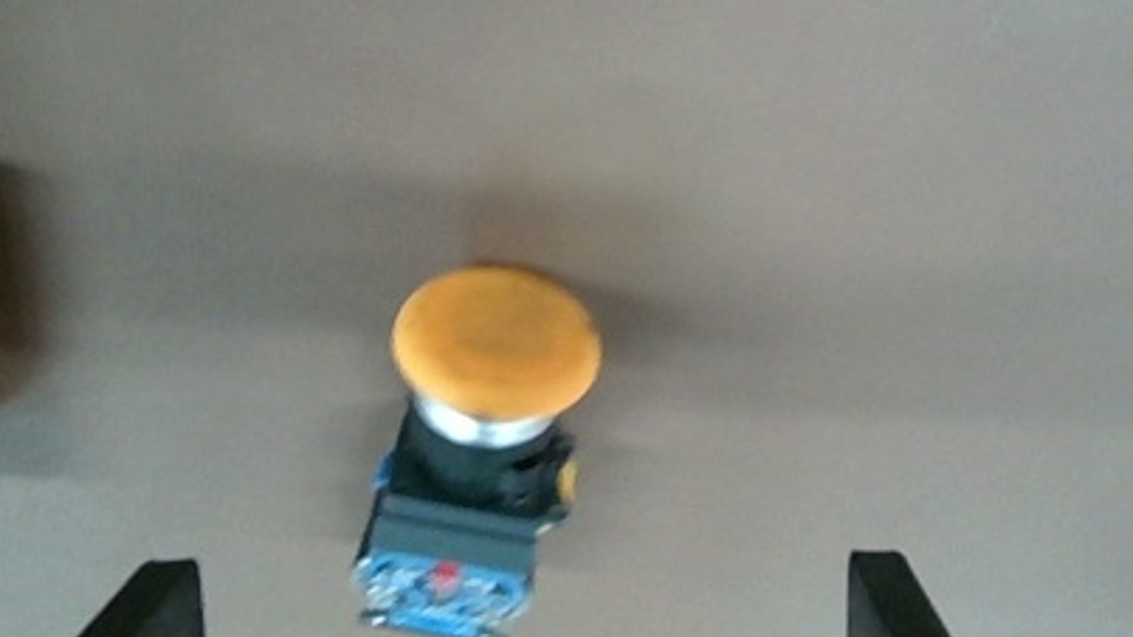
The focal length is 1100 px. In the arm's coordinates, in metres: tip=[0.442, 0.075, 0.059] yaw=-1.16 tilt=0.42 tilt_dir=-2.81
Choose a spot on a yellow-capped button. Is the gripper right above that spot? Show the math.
Yellow-capped button: at (488, 339)
Spot straight below the gripper: (550, 409)
Error right in the picture ≈ -0.011 m
Error up in the picture ≈ 0.009 m
Picture right, in the arm's axes = (cos(yaw), sin(yaw)) = (cos(-1.16), sin(-1.16)) = (0.399, -0.917)
Picture up, in the arm's axes = (-sin(yaw), cos(yaw)) = (0.917, 0.399)
Move = error right × picture right + error up × picture up = -0.011 × (0.399, -0.917) + 0.009 × (0.917, 0.399) = (0.004, 0.014) m
Target = tip + move = (0.442, 0.075) + (0.004, 0.014) = (0.446, 0.089) m
Length of the move = √(0.004² + 0.014²) = 0.015 m
Lined up (within 0.02 m)? 0.015 < 0.02, so yes
